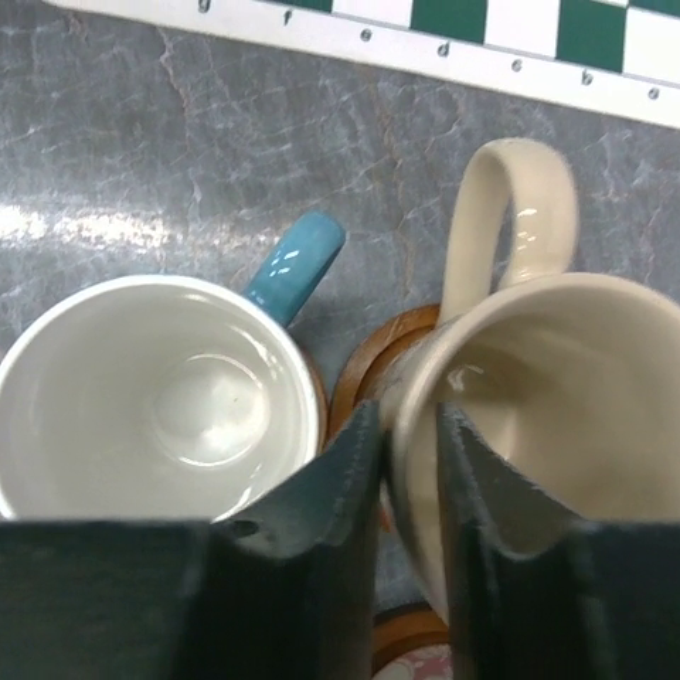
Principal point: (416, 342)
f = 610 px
[request] Relative to the camera, where is the cup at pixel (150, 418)? Axes are x right, y down, z forward; units are cm.
[reply] -11.0, 3.1, 25.2
